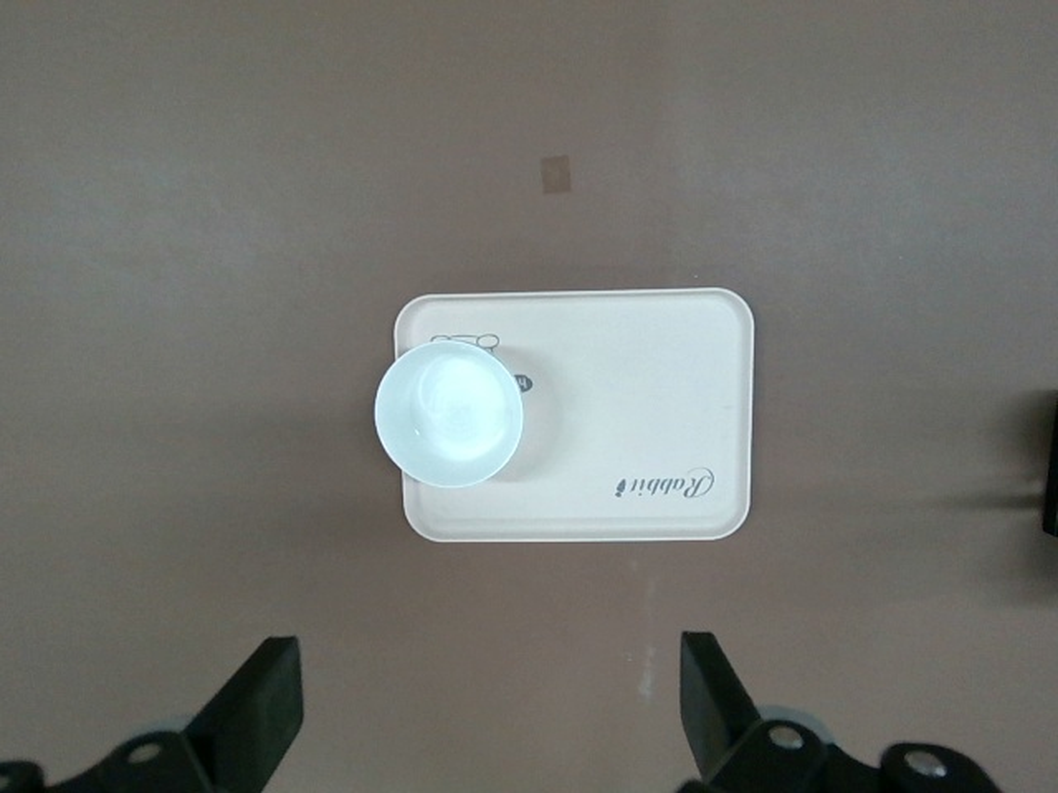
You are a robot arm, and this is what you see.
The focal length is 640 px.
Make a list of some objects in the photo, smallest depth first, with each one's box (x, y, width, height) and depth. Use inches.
white bowl: [375, 340, 147, 147], 21.7 in
white rectangular tray: [395, 289, 359, 253], 21.9 in

